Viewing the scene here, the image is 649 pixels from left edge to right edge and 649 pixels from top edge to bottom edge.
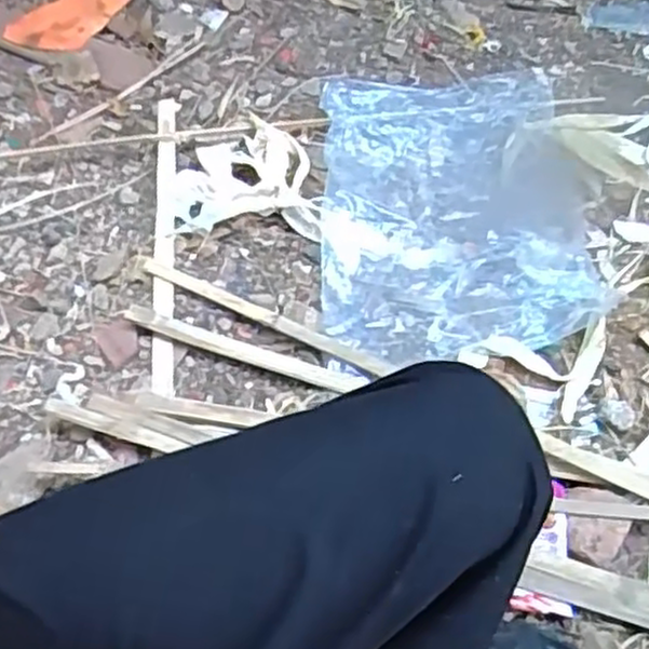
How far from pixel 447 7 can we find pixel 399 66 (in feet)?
0.617

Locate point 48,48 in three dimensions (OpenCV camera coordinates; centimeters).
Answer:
(-44.0, -44.4, 130.2)

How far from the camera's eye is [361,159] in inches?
44.96

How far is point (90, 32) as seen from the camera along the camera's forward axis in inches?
52.30

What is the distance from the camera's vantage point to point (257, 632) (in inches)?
13.80

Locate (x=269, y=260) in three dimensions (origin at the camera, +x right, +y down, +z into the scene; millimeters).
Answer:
(-72, -86, 1066)

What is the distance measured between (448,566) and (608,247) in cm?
78.0

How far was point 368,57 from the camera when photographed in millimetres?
1287

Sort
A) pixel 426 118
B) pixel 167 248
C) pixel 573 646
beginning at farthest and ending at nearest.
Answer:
pixel 426 118 > pixel 167 248 > pixel 573 646

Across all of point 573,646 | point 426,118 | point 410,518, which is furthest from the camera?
point 426,118

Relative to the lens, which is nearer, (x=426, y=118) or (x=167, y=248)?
(x=167, y=248)

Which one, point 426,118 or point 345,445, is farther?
point 426,118

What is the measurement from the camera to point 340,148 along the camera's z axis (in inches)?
45.18

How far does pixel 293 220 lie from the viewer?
1072 millimetres

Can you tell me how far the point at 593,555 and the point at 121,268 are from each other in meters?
0.672

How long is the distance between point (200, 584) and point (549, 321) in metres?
0.670

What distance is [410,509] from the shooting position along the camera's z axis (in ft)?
1.154

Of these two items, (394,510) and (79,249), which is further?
(79,249)

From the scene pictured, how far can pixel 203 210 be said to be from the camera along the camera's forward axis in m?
1.080

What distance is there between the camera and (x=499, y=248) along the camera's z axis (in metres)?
1.009

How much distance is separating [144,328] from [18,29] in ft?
2.099

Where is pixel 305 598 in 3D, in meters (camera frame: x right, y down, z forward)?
(-0.008, 0.119, 0.350)

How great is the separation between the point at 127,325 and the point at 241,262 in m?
0.170
